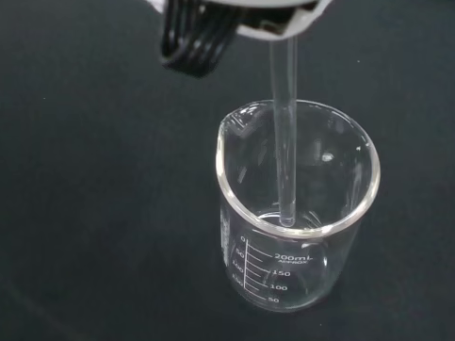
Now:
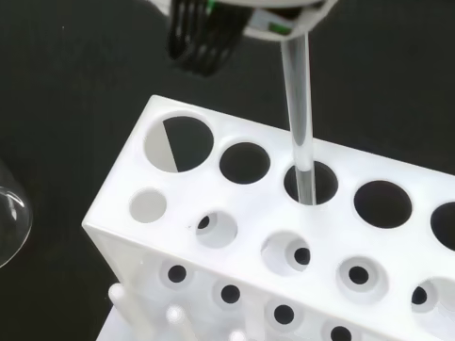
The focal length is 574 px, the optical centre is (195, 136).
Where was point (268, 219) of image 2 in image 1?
out of view
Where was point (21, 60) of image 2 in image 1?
[316, 88]
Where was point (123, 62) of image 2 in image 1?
[431, 116]
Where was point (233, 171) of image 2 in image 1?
out of view
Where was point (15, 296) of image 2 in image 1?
out of view
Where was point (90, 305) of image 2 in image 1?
out of view
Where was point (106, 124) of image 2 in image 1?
[416, 180]
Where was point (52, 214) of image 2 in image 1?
[359, 264]
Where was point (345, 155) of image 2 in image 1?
out of view
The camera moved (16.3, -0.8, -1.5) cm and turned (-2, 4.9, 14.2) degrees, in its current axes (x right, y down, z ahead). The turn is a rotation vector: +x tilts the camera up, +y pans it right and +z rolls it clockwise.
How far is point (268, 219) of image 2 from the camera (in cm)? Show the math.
Match in image 1: out of view, so can't triangulate
Depth ~ 23.0 cm
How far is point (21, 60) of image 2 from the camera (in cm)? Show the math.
Match in image 1: (316, 88)
Lens distortion: small
With the camera's turn undone = (316, 88) rotated by (2, -4.9, -14.2) degrees = (249, 47)
Parallax in x = 249 - 21 = 228 px
Pixels from centre = 249 - 195 = 54 px
Depth = (focal length * move right - pixels from centre * move ahead) / parallax = (574 * 16.3 - 54 * (-1.5)) / 228 = (9356.2 - (-81)) / 228 = 9437.2 / 228 = 41.4 cm
